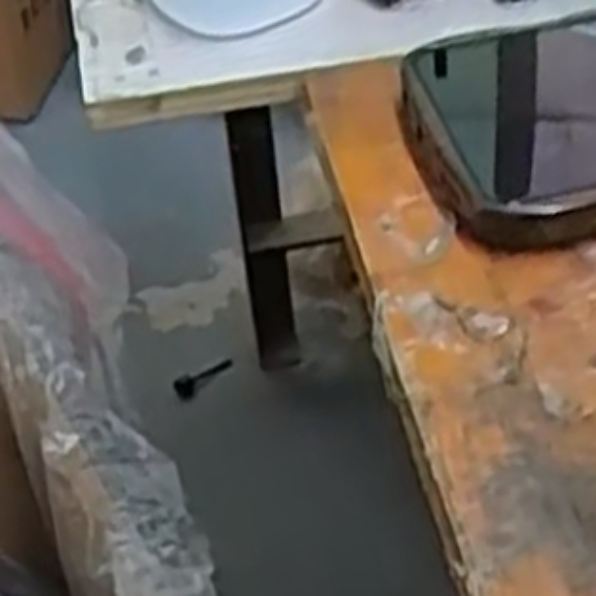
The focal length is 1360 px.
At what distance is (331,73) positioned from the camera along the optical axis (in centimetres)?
39.7

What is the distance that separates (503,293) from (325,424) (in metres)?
0.92

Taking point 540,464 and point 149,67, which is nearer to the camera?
point 540,464

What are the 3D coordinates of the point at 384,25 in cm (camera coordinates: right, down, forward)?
(2.7, -8.5, 42.0)

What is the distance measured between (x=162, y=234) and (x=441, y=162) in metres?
1.06

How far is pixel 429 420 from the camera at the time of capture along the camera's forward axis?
298 mm

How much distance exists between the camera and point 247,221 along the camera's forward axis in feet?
3.82

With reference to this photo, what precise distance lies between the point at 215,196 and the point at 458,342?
1.09m

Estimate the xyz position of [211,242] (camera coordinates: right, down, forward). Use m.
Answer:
(-0.090, -0.058, 1.416)

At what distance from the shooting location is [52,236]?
0.98 metres

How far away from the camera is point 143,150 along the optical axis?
4.492ft

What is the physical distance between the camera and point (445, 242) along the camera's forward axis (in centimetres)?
33.5

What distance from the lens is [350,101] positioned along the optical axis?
1.256 feet

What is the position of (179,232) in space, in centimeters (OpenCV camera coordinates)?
(-12.2, -6.8, 139.9)

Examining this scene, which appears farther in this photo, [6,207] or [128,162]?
[128,162]

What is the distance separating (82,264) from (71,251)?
28mm

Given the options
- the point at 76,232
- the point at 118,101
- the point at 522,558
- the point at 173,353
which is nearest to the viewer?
the point at 522,558

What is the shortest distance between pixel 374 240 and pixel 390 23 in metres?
0.11

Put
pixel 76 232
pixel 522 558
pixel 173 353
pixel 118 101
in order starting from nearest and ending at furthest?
pixel 522 558
pixel 118 101
pixel 76 232
pixel 173 353

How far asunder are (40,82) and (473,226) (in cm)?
128.5

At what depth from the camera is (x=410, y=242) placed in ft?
1.10

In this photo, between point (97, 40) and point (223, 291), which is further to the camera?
point (223, 291)

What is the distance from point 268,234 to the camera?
117.8 centimetres
